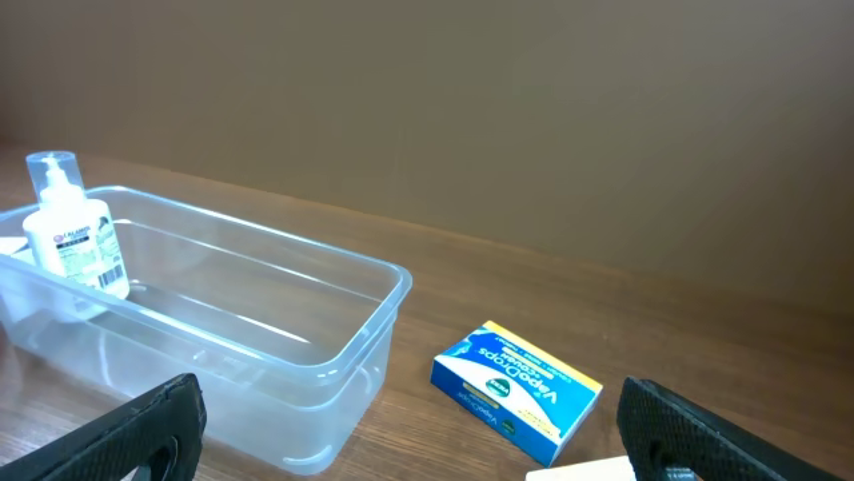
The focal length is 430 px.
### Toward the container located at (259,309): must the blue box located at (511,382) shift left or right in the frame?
left

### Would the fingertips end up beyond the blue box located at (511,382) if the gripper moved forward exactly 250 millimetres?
yes

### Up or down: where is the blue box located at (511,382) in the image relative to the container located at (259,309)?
down

